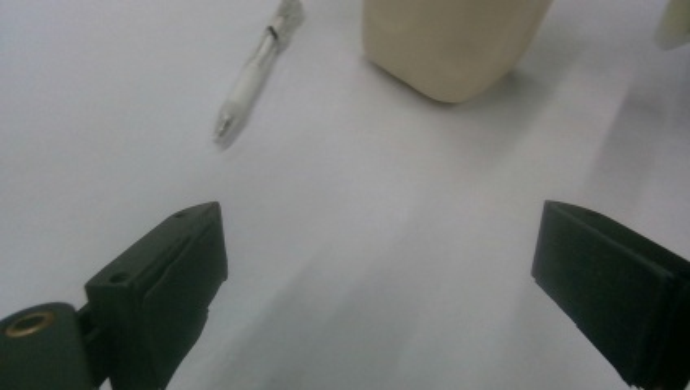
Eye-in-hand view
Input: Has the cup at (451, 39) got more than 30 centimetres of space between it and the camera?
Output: nope
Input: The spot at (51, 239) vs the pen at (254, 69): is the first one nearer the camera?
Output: yep
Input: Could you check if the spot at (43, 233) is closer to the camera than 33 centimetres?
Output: yep
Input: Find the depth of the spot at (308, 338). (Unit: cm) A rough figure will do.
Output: 13
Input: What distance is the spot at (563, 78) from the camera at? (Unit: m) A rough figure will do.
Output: 0.22
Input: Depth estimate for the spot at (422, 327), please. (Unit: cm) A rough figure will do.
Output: 13
